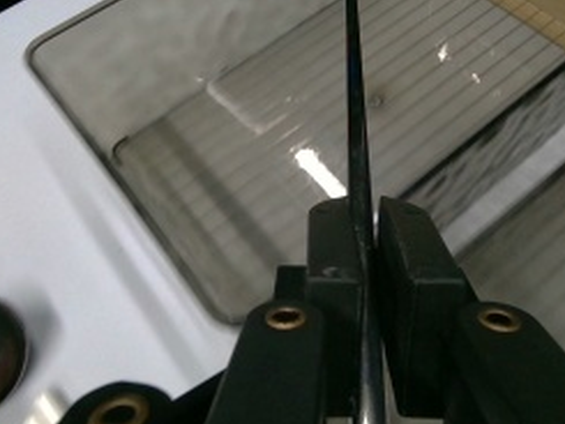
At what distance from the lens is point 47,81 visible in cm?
21.3

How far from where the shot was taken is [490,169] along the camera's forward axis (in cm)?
20.5

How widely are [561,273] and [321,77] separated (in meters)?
0.16

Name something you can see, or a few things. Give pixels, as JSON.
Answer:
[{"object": "thin black chopstick", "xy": [351, 72]}]

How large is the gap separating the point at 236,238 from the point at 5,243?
0.12m

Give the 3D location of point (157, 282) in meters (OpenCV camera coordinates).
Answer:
(-0.058, 0.033, 0.239)

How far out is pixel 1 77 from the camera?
1.034ft

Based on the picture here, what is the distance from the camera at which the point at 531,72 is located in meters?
0.26

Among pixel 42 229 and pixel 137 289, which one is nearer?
pixel 137 289

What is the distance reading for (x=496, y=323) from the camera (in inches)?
2.58

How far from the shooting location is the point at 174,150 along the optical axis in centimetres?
27.2

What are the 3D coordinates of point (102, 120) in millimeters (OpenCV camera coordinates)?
(-91, -47, 261)

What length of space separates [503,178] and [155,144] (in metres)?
0.18

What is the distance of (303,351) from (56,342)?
206 millimetres

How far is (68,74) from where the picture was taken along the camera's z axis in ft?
0.75

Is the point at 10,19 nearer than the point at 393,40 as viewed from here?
No

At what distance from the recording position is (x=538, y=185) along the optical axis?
231 mm

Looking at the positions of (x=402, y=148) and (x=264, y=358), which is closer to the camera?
(x=264, y=358)
